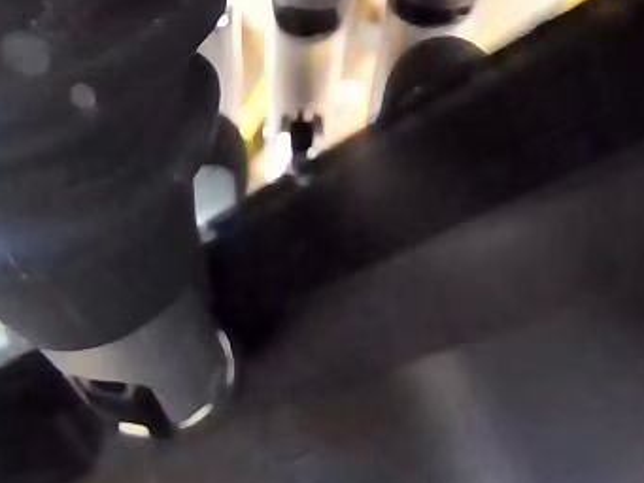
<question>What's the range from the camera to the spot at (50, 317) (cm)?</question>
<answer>roughly 7 cm</answer>
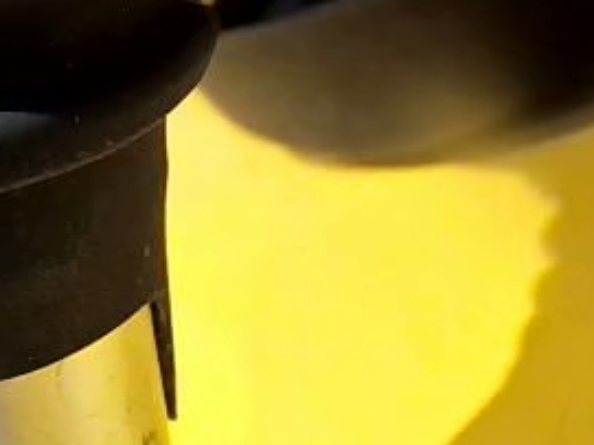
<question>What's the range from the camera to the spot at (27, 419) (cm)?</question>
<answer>roughly 7 cm</answer>
